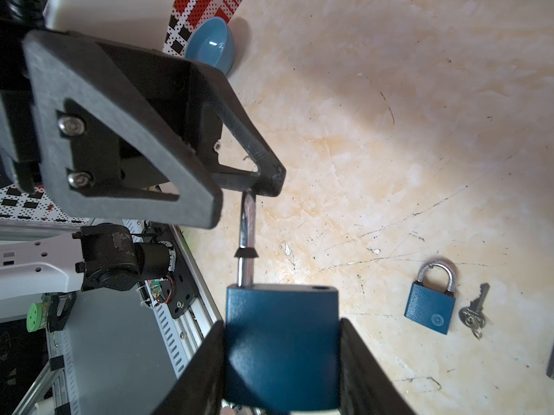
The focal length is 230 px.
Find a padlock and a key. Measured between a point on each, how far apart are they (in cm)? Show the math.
Padlock: pixel (430, 306), depth: about 22.9 cm
Key: pixel (471, 317), depth: about 22.1 cm
Difference across the image: about 3.5 cm
Depth difference = 22.9 - 22.1 = 0.8 cm
Straight-line distance = sqrt(difference across the image^2 + depth difference^2) = sqrt(3.5^2 + 0.8^2) = 3.6 cm
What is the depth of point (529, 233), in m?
0.211
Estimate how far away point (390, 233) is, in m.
0.269
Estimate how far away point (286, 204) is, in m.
0.345
